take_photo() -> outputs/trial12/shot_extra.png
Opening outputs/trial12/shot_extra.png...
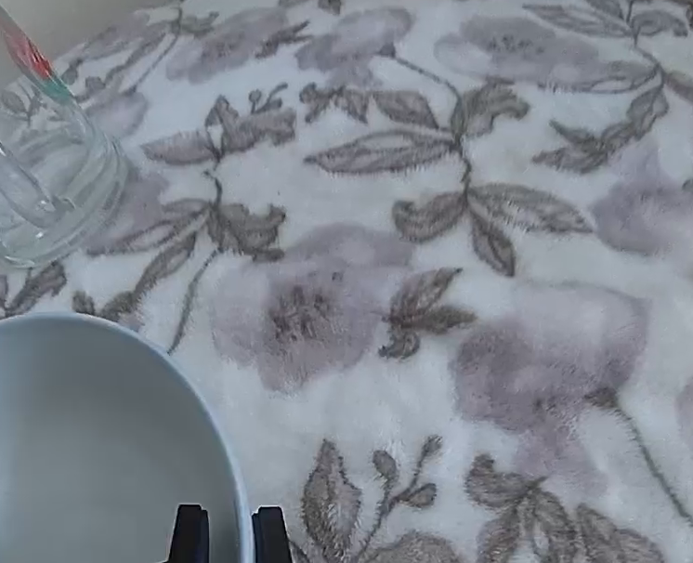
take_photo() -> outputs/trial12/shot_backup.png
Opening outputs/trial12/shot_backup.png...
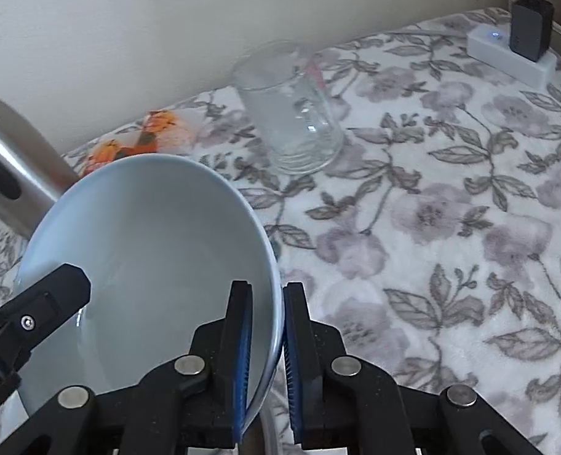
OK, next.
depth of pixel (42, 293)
11.6 cm
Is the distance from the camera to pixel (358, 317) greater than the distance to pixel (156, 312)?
yes
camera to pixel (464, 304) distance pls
26.3 cm
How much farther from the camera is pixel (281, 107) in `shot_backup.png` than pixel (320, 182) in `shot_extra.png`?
9.1 cm
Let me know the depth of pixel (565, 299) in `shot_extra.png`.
17.4 cm
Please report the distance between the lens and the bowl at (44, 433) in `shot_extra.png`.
13.0 cm
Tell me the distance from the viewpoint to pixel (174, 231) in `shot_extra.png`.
23.1 cm
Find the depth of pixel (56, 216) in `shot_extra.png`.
23.4 cm
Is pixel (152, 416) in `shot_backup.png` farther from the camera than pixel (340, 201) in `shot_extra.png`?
no
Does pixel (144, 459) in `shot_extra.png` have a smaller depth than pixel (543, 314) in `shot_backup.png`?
yes
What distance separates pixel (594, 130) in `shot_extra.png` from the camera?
21.2 cm
